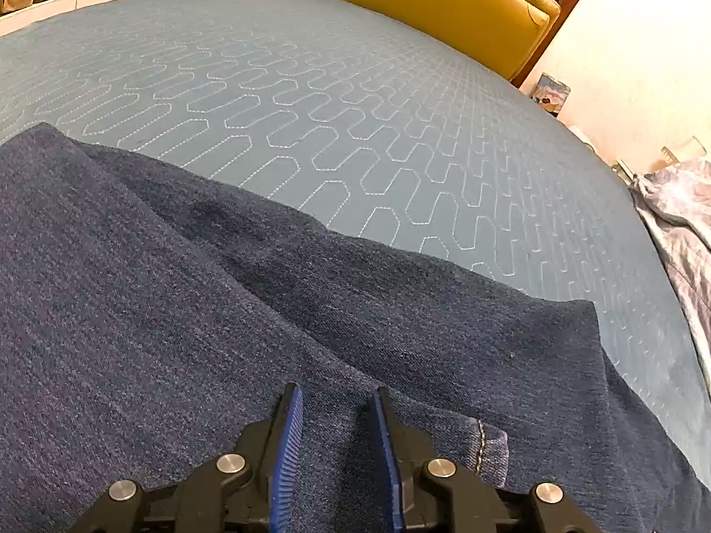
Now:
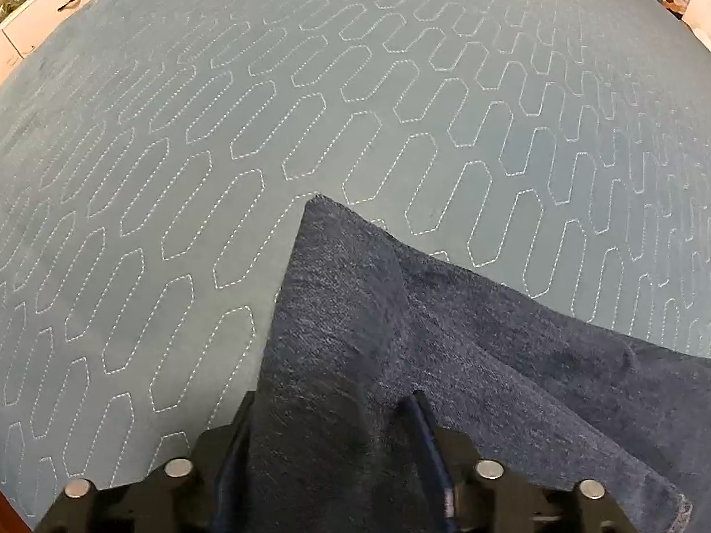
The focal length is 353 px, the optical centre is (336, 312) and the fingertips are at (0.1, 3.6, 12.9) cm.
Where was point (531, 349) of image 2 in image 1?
[172, 200]
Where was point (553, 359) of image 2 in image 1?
[197, 211]
